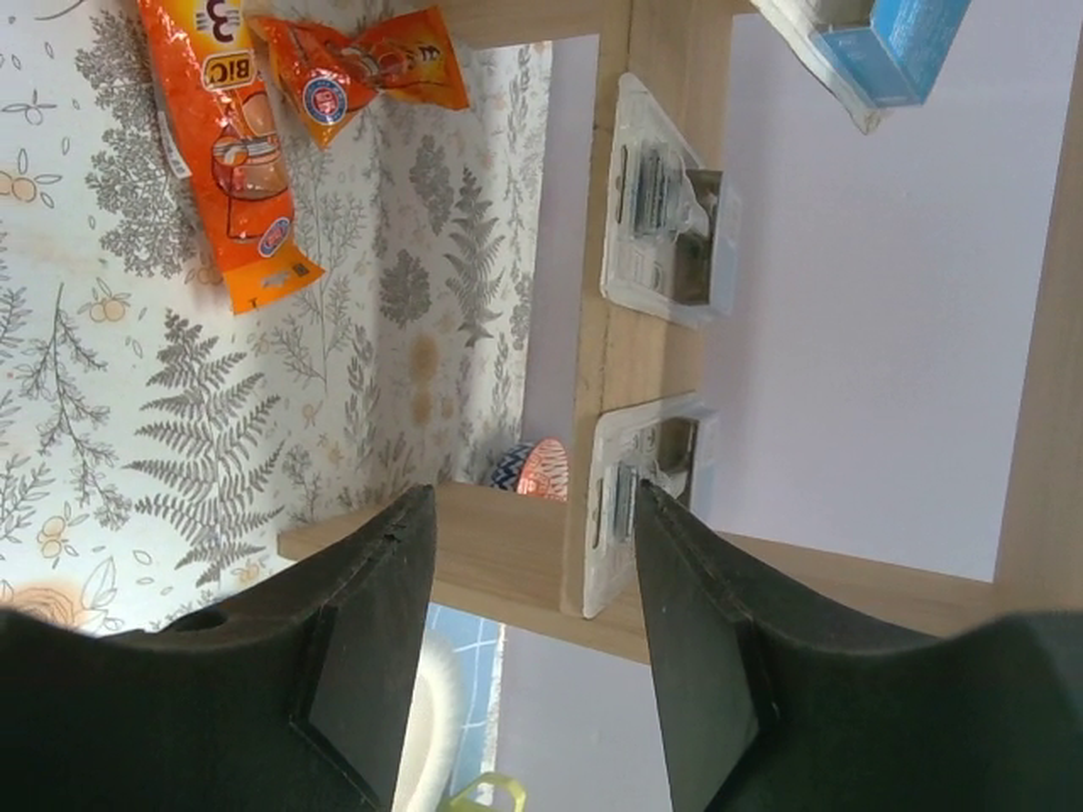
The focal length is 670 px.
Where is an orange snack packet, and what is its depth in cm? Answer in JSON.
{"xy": [220, 136], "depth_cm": 32.8}
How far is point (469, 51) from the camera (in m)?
0.548
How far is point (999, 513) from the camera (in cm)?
53.9
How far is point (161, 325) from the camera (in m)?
0.341
